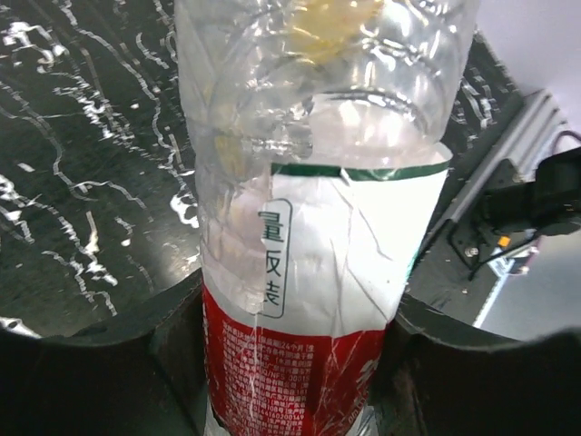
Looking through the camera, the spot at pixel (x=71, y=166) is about 294 millimetres away.
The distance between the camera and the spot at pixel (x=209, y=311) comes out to 91 millimetres.
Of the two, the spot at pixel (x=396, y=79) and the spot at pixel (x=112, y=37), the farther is the spot at pixel (x=112, y=37).
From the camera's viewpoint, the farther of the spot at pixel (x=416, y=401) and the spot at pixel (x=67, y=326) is the spot at pixel (x=67, y=326).
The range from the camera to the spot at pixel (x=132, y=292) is 299 millimetres.
